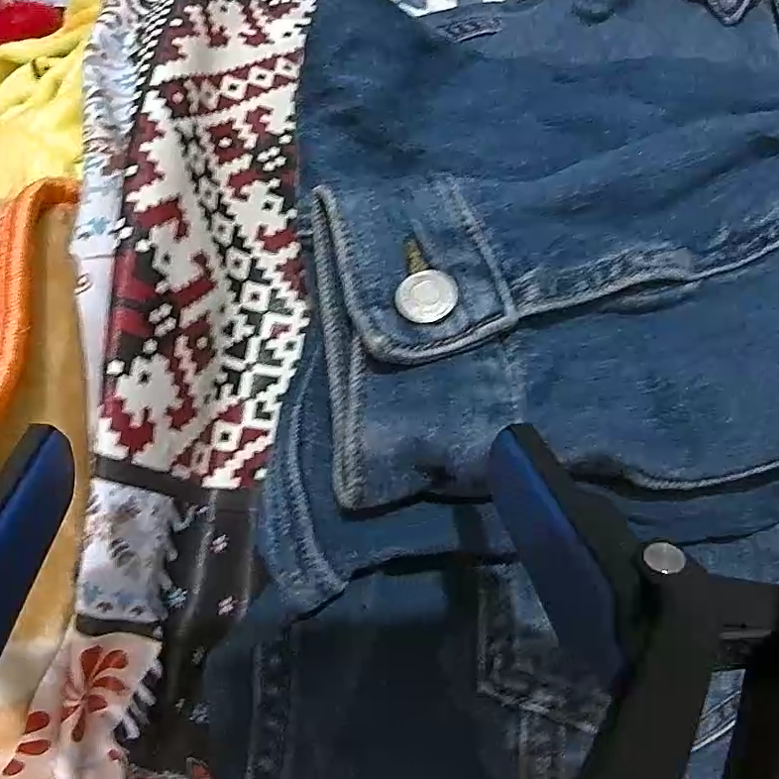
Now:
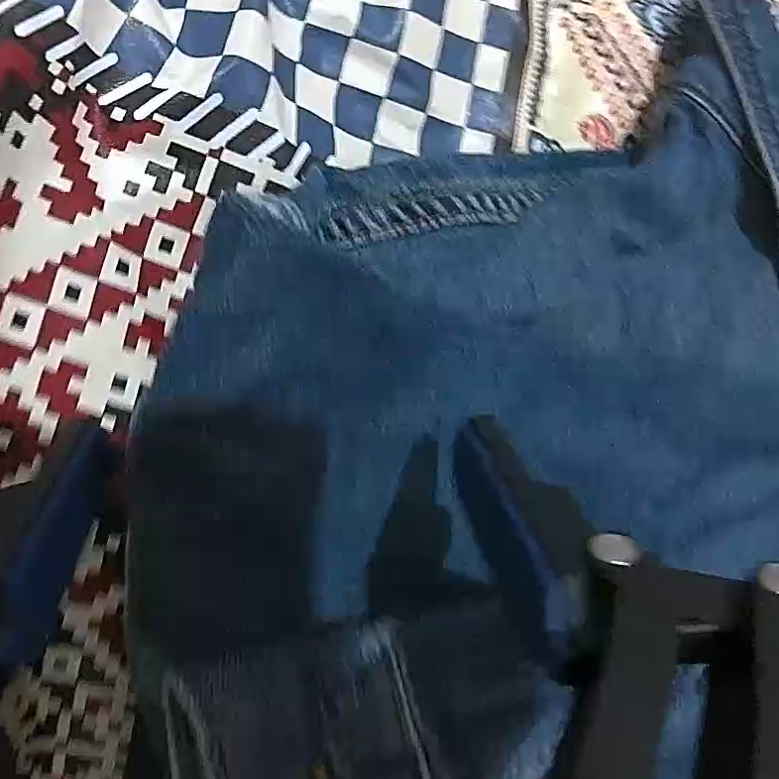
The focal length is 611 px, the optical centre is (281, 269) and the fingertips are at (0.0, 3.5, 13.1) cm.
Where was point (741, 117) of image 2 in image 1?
out of view
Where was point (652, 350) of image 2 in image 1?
[621, 58]
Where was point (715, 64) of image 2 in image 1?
out of view
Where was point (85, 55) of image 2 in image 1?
out of view
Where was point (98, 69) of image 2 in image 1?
out of view
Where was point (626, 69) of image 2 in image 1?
out of view
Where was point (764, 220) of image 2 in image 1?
out of view
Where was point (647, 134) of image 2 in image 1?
out of view
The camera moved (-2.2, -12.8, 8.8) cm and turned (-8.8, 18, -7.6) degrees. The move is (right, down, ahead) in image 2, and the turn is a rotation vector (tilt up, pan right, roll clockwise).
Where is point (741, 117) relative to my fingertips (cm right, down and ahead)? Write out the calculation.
In image 1: out of view, so can't triangulate
Depth by eye ≈ 14.8 cm
Right of the camera ≈ 14.6 cm
Down from the camera ≈ -4.8 cm
From the fingertips = (right, down, depth) − fingertips = (14.6, -4.8, 14.8) − (0.0, 3.5, 13.1) = (14.6, -8.3, 1.7) cm
Is that point where the fingertips would close? no
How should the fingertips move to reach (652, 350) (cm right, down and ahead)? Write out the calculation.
In image 1: (621, 58)
Lens distortion: too large to triangulate
Depth by eye ≈ 14.5 cm
Right of the camera ≈ 10.3 cm
Down from the camera ≈ 2.2 cm
From the fingertips = (right, down, depth) − fingertips = (10.3, 2.2, 14.5) − (0.0, 3.5, 13.1) = (10.3, -1.3, 1.4) cm
Is that point where the fingertips would close? no
